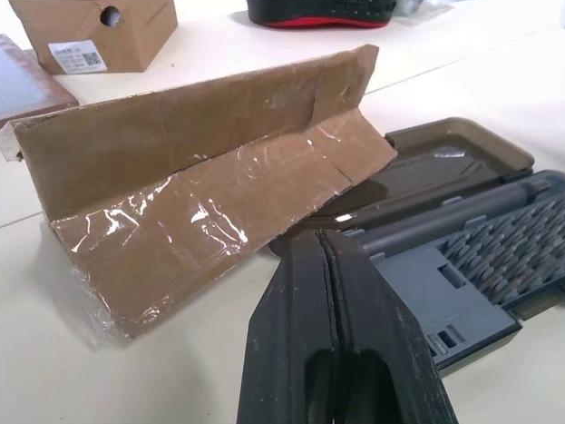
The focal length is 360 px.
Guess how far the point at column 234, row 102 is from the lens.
17.7 centimeters.

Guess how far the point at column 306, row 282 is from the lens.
7.0 centimeters.

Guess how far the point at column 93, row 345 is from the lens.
15.9 centimeters.

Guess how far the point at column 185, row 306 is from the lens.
17.2 centimeters.

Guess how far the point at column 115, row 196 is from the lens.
16.5 centimeters.

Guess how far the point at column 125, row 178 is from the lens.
16.2 centimeters.

